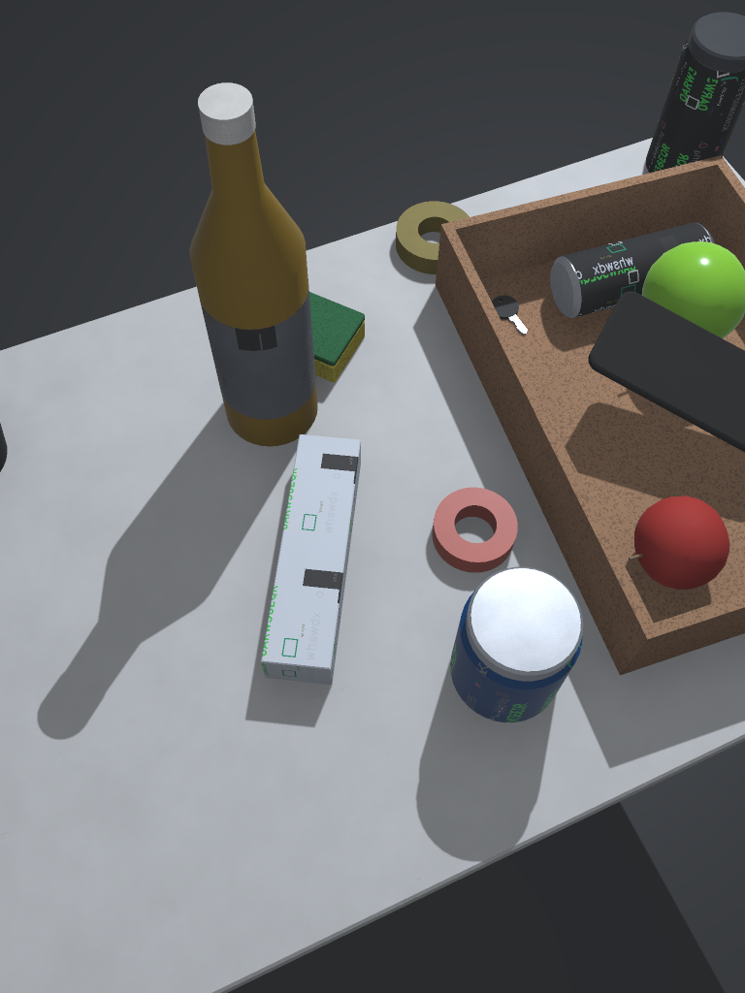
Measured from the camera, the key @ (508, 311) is 0.827 m away.
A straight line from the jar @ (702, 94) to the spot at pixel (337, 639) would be 0.558 m long.
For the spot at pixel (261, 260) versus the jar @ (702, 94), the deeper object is the jar @ (702, 94).
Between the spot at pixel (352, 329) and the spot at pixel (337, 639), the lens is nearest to the spot at pixel (337, 639).
